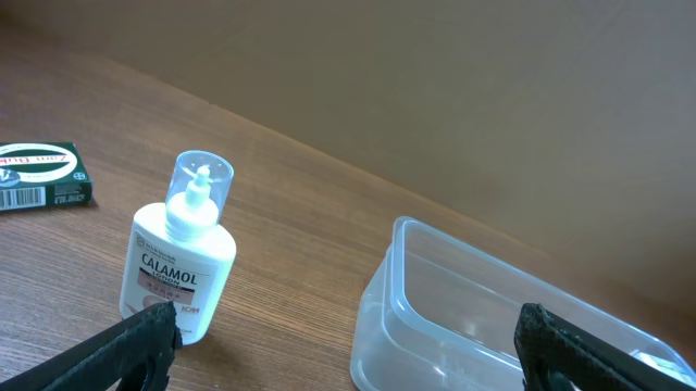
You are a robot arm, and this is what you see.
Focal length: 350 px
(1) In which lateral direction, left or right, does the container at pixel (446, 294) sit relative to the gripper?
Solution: right
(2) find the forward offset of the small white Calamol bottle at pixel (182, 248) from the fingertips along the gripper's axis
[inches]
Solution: about 3.6 in
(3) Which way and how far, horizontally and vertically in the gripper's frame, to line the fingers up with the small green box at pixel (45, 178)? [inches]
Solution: left 9.5 in; down 1.5 in
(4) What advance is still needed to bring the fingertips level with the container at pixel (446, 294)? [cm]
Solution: about 21.3 cm
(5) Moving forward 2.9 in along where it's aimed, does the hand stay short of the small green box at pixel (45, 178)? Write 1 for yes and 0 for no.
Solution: 1
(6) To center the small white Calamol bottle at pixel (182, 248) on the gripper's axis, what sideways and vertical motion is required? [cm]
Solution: left 9.2 cm; down 3.9 cm
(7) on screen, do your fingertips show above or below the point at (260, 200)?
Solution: below
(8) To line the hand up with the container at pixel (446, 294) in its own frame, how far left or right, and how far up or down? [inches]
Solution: right 4.0 in; down 7.1 in
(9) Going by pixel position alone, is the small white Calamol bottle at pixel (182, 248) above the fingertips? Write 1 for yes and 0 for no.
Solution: 1
